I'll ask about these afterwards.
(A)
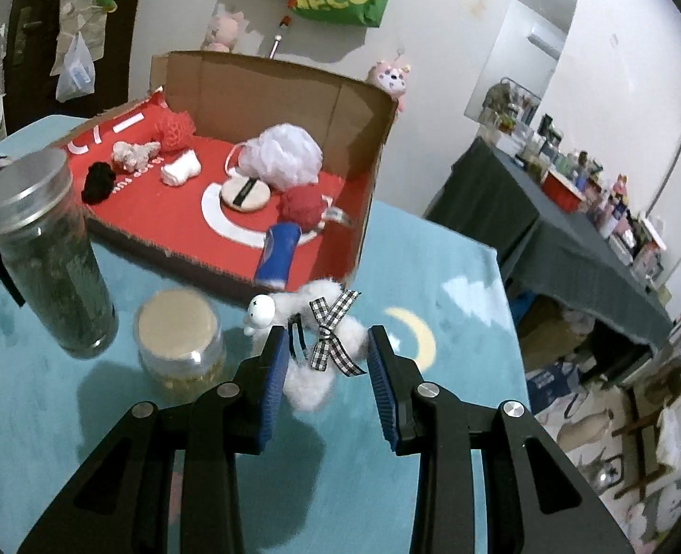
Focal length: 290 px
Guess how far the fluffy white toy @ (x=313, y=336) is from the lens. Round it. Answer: 0.13 m
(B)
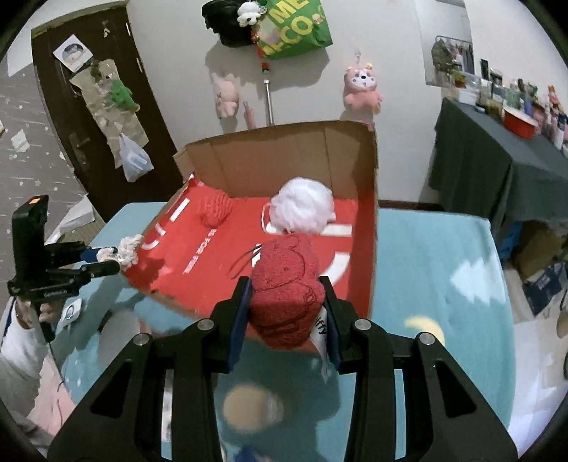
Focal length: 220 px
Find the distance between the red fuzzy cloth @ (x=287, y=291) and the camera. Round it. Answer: 0.10 m
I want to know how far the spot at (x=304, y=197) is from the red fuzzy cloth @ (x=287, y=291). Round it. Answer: 0.21 m
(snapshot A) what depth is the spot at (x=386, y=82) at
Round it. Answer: 0.88 m
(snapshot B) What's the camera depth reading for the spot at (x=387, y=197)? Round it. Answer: 1.27 m
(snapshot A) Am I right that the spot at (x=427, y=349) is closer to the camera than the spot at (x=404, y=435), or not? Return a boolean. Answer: False
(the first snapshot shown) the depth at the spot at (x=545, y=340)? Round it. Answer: 1.01 m
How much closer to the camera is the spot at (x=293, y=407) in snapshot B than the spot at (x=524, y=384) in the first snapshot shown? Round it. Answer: 0.07 m
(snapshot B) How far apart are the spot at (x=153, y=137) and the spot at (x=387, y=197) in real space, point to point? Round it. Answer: 1.69 m
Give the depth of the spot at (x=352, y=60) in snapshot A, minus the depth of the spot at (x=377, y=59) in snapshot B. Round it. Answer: 0.18 m
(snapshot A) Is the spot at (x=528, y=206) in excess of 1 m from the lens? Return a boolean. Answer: False
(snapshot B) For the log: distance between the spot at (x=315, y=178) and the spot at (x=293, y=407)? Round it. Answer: 0.32 m
